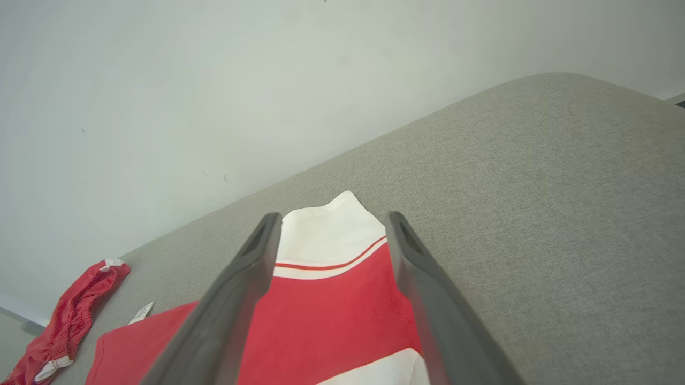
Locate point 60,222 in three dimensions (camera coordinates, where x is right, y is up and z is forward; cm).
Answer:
(-74.7, -2.5, 67.4)

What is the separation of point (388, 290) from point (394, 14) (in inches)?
16.84

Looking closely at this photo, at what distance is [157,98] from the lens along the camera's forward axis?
49.1 cm

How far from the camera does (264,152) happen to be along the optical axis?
0.557 m

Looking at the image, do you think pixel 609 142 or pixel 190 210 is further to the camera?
pixel 190 210

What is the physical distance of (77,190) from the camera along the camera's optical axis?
61.5 cm

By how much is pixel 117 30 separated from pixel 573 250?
2.208 ft

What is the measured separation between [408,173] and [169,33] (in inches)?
18.08

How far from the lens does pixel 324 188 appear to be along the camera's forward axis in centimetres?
35.9

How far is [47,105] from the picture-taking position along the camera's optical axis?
1.622ft

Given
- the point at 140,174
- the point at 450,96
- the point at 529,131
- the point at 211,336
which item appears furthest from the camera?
the point at 140,174

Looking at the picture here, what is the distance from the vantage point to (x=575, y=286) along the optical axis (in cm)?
15.8

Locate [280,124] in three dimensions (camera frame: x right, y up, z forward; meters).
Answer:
(-0.121, 0.174, 0.520)

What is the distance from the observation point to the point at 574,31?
40.9 centimetres

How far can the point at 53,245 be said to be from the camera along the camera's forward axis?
72.8 centimetres

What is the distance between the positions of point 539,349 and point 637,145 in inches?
7.32

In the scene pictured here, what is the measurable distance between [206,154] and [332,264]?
455mm

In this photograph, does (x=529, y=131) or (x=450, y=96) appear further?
(x=450, y=96)

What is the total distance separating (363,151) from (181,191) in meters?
0.468

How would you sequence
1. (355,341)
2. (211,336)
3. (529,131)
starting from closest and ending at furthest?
1. (211,336)
2. (355,341)
3. (529,131)

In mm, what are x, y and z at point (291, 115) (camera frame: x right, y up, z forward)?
(-98, 188, 509)

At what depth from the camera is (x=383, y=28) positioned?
1.380 feet

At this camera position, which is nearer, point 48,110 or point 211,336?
point 211,336
